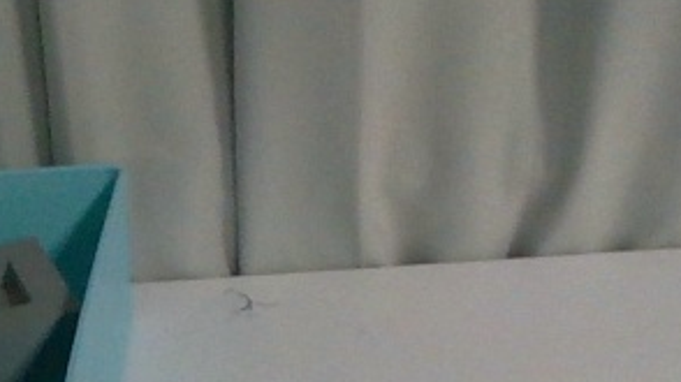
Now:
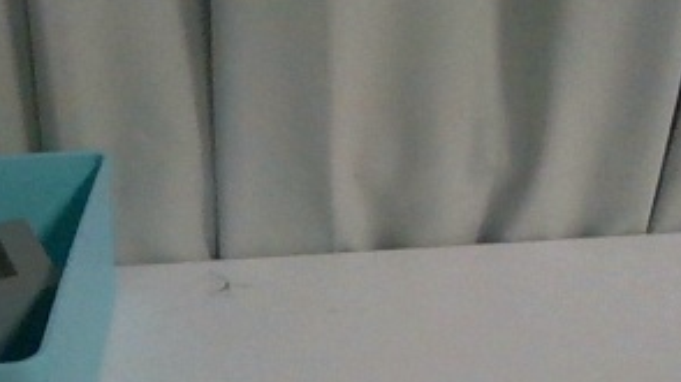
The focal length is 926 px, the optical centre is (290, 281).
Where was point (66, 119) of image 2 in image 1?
[79, 131]
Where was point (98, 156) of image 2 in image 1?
[114, 170]
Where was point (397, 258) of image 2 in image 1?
[429, 273]
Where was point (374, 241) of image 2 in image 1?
[402, 256]
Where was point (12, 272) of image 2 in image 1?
[26, 298]
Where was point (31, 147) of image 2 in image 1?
[42, 158]
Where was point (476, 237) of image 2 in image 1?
[508, 250]
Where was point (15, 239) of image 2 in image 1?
[27, 261]
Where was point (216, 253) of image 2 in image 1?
[236, 268]
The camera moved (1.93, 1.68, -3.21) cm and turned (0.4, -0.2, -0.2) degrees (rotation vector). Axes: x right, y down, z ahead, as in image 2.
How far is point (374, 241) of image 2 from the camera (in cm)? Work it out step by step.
Match in image 1: (402, 256)
Lens distortion: small
With the camera's turn undone = (402, 256) rotated by (-0.4, 0.2, 0.2) degrees = (405, 263)
Parallax in x = 405 - 374 = 31 px
Pixels from centre = 405 - 290 = 115 px
Depth = (focal length × move right - pixels from centre × move ahead) / parallax = (926 × 1.93 - 115 × (-3.21)) / 31 = (1787.18 - (-369.15)) / 31 = 2156.33 / 31 = 69.6 cm
